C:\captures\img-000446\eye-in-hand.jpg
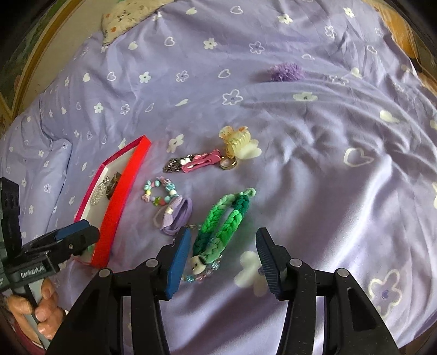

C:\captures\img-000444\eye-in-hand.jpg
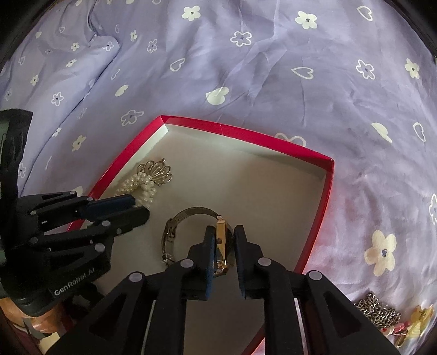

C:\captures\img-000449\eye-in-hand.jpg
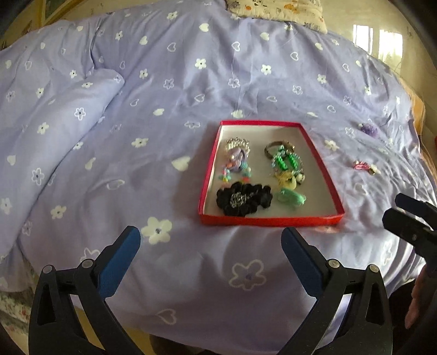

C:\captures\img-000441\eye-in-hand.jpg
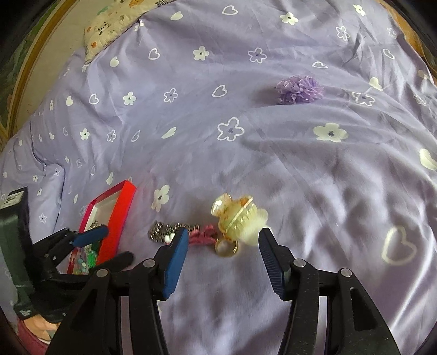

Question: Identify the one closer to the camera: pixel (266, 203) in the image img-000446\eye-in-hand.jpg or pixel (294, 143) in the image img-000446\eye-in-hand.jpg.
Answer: Pixel (266, 203) in the image img-000446\eye-in-hand.jpg, it seems.

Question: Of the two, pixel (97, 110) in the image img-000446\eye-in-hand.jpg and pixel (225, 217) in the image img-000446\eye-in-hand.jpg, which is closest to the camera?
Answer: Pixel (225, 217) in the image img-000446\eye-in-hand.jpg is in front.

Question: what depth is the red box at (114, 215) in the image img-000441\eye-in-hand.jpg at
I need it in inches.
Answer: About 9.2 inches from the camera.

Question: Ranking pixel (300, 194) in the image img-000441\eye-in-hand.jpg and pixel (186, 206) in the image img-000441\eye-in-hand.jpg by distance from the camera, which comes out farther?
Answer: That would be pixel (186, 206) in the image img-000441\eye-in-hand.jpg.

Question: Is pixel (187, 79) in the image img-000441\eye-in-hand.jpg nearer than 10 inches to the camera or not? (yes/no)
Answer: No

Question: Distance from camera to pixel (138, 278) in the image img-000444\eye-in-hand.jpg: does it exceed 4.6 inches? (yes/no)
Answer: No

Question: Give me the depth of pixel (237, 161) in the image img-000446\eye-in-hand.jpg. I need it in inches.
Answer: 8.4 inches.

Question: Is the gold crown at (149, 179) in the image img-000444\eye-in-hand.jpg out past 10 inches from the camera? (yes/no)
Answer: No

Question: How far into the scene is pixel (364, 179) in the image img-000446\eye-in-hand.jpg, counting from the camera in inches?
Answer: About 4.4 inches.

